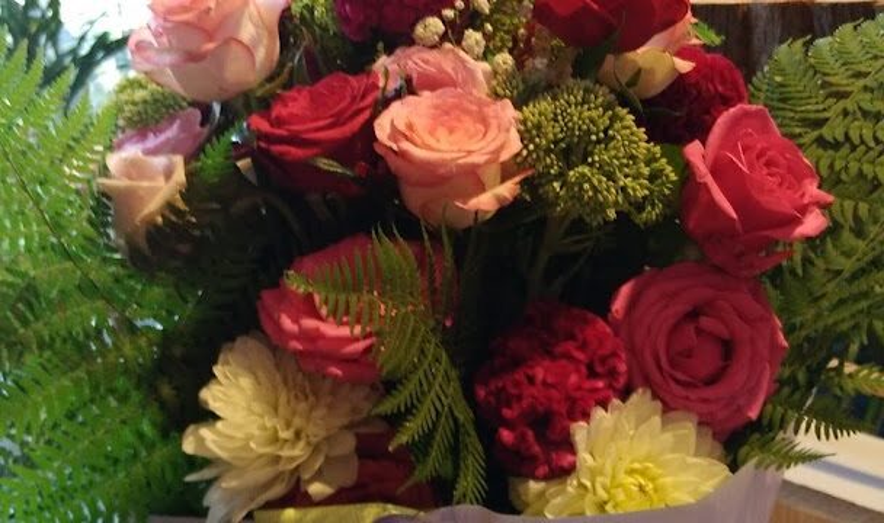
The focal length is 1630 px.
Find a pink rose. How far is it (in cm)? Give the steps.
Pixel: (317, 326)
Opposite edges: (301, 368), (362, 234)
Size in pixels = √((362 - 301)² + (368 - 234)²) = 147 px
True size ≈ 5.2 cm
Distance from the camera = focal length · true size / size in pixels = 1630 · 5.2 / 147 = 57.7 cm
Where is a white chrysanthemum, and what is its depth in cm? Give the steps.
Pixel: (630, 462)
Opposite edges: (513, 494), (714, 442)
Size in pixels = √((714 - 513)² + (494 - 442)²) = 208 px
True size ≈ 7.4 cm
Distance from the camera = focal length · true size / size in pixels = 1630 · 7.4 / 208 = 58.0 cm
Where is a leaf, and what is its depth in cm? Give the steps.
Pixel: (409, 358)
Opposite edges: (362, 259), (476, 503)
Size in pixels = √((476 - 362)² + (503 - 259)²) = 269 px
True size ≈ 9.5 cm
Distance from the camera = focal length · true size / size in pixels = 1630 · 9.5 / 269 = 57.6 cm
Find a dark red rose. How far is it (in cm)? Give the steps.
Pixel: (701, 342)
Opposite edges: (630, 281), (765, 400)
Size in pixels = √((765 - 630)² + (400 - 281)²) = 180 px
True size ≈ 6.7 cm
Distance from the camera = focal length · true size / size in pixels = 1630 · 6.7 / 180 = 60.7 cm
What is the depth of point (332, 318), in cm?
57.2
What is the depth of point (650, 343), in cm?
59.9
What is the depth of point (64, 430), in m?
0.596
